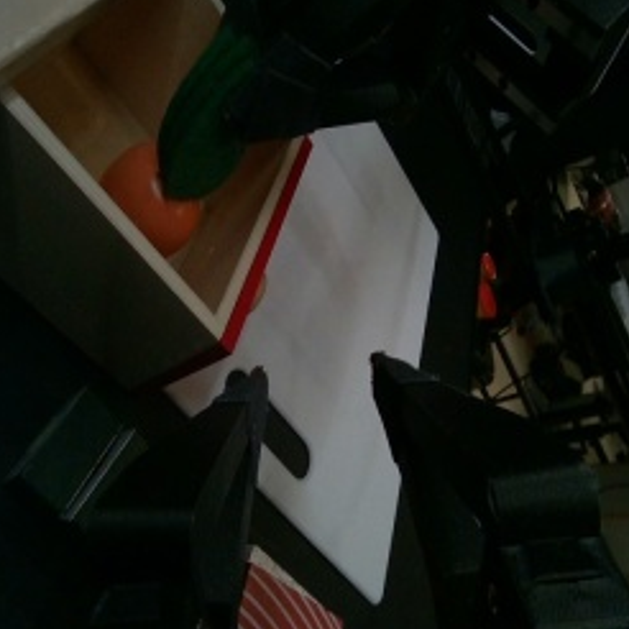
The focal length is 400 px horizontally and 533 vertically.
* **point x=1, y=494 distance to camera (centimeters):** 18
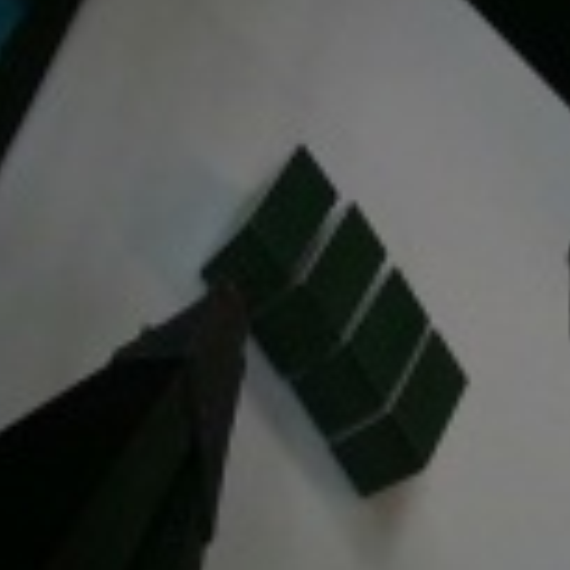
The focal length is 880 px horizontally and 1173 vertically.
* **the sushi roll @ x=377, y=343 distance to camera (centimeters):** 31
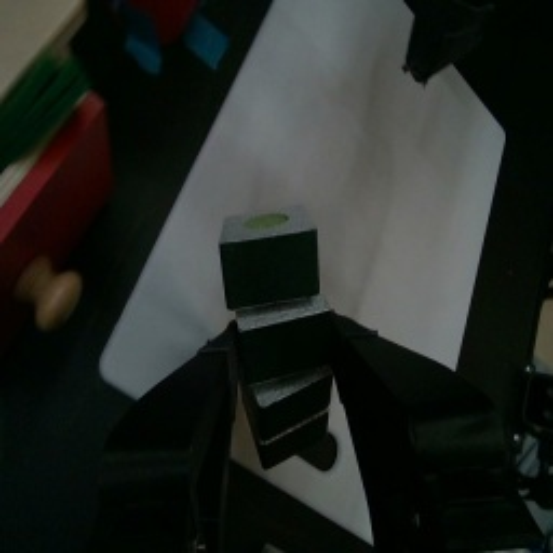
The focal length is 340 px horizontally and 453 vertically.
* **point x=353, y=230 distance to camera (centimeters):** 30
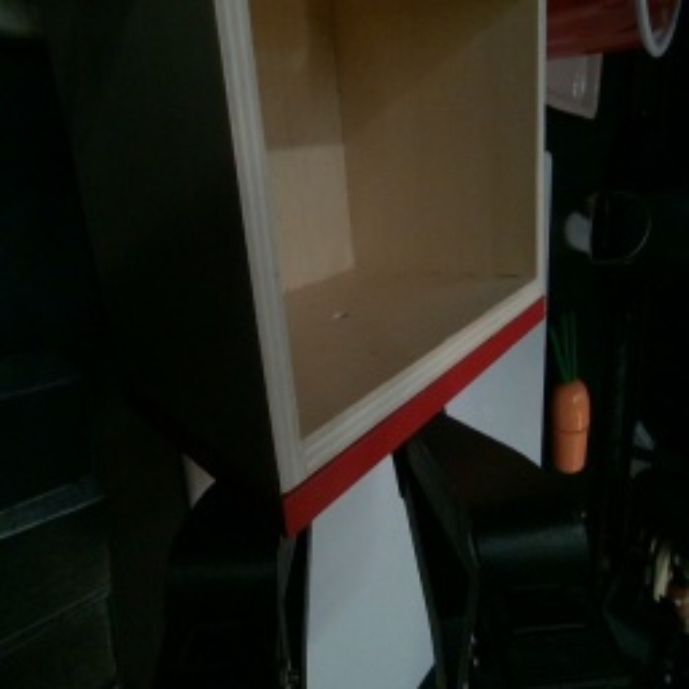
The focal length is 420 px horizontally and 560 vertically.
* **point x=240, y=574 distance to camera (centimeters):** 7
